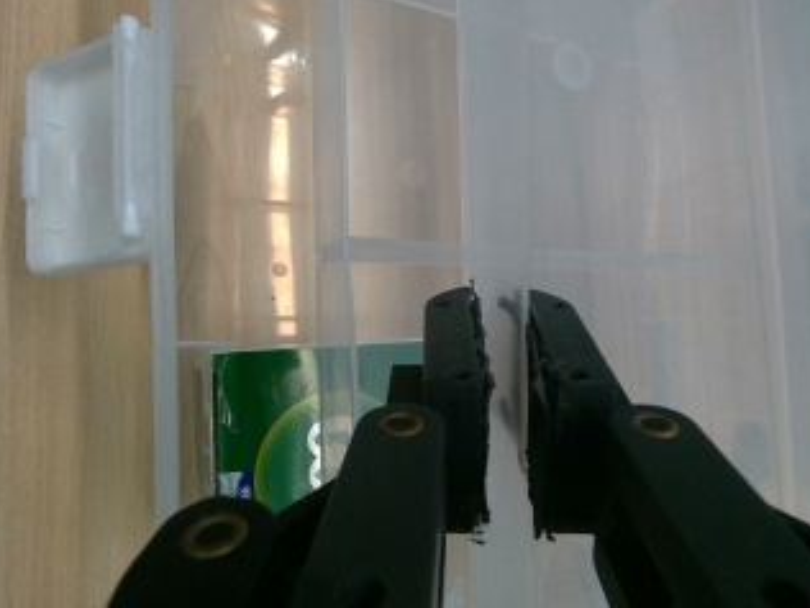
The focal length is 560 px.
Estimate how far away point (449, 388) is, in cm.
7.6
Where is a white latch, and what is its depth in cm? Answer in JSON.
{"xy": [88, 139], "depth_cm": 17.5}
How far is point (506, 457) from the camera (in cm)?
8.9
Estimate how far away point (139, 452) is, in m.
0.226
